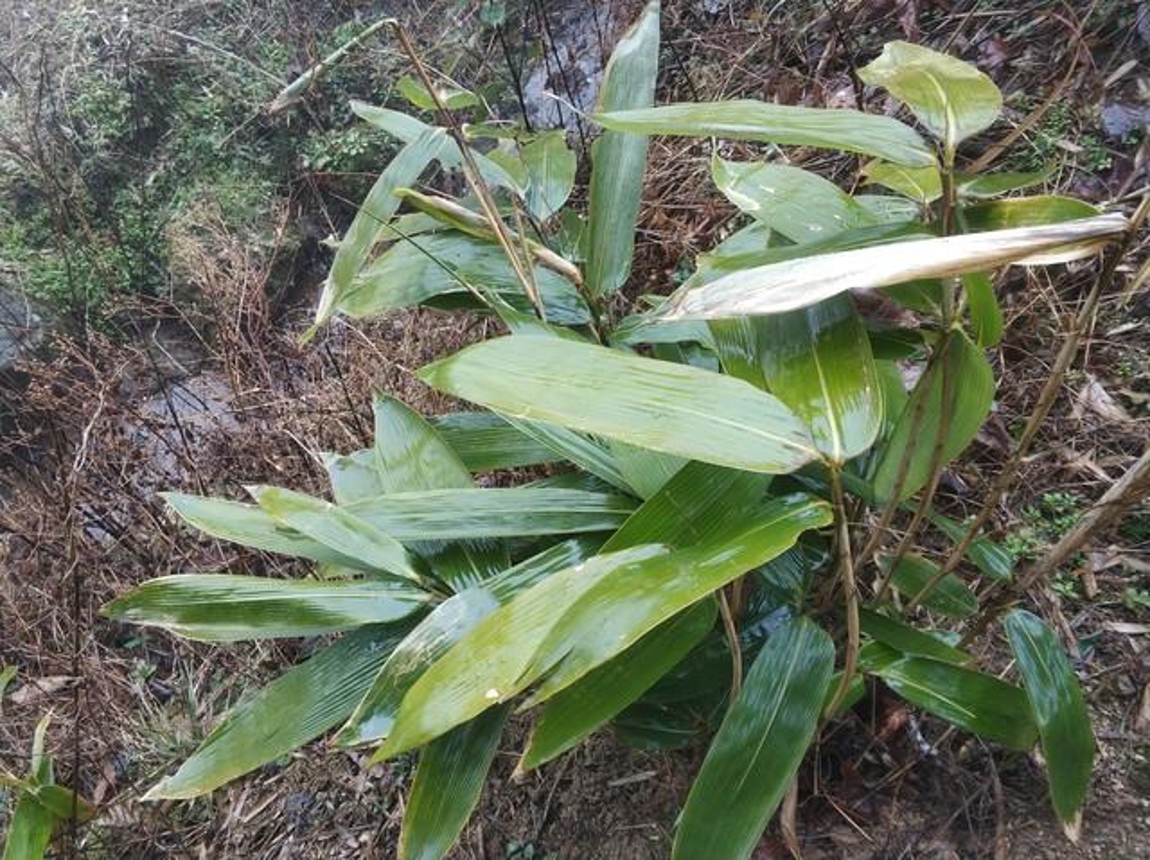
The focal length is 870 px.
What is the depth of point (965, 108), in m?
0.551
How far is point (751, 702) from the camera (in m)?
0.615
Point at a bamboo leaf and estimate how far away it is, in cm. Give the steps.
Pixel: (881, 270)
Opposite edges: (662, 309), (1125, 223)
Apparent span = √((1125 − 662)² + (309 − 223)²) = 471 px
Physical span ≈ 25.0 cm
Depth = focal length × physical span ÷ apparent span = 870 × 25.0 ÷ 471 = 46.2 cm
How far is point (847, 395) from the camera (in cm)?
55.5
